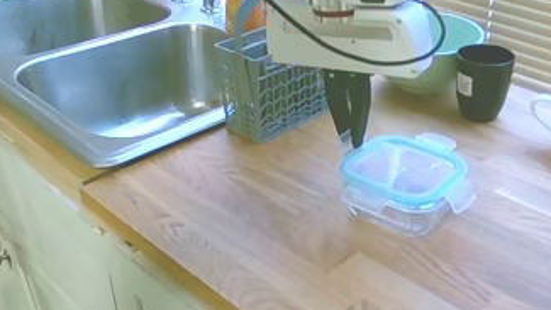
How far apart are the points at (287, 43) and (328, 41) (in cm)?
5.8
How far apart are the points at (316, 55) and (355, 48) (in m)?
0.055
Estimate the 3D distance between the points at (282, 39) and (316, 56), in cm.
4.9
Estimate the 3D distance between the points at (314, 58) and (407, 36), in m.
0.129
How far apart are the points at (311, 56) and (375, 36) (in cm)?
9.2
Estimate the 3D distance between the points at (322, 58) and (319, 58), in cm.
0.5
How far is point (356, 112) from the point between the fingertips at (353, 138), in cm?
4.4
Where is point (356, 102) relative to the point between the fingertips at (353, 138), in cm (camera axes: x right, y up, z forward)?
0.4, 4.0, -3.8
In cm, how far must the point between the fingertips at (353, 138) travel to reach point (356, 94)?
6.6
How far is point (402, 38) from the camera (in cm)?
66.8
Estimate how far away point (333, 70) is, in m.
0.748
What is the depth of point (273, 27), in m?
0.762
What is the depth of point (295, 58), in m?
0.762
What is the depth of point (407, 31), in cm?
66.1
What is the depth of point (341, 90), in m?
0.753
